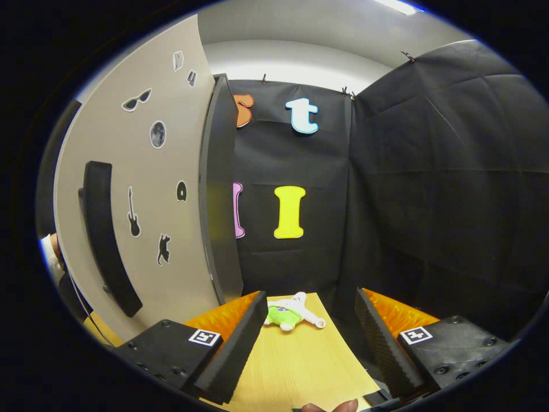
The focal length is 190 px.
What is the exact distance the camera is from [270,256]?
999mm

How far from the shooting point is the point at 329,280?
1.126 metres

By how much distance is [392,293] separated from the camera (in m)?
0.643

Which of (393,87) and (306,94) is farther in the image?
(306,94)

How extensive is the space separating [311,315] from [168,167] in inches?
27.46

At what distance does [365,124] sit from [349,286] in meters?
1.156

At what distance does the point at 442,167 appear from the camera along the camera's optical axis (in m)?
0.421

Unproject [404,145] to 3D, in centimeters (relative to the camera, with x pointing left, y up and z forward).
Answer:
(-54.0, 30.8, 60.1)

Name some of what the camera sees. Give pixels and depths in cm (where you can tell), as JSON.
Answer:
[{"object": "small plush toy", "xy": [291, 313], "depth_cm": 56.8}, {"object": "wooden desk", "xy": [302, 366]}, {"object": "grey stickered cabinet door", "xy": [142, 189]}]

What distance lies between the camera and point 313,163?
1.019 m

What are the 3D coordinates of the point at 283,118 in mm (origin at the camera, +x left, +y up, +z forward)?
(-32, 570, 947)

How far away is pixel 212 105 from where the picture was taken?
39.2 cm

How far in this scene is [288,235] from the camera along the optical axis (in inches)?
40.32

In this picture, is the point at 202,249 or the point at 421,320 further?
the point at 202,249

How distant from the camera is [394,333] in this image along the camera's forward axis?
0.192ft

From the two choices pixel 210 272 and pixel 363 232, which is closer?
pixel 210 272

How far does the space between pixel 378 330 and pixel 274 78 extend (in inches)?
53.37

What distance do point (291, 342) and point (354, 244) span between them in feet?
2.443
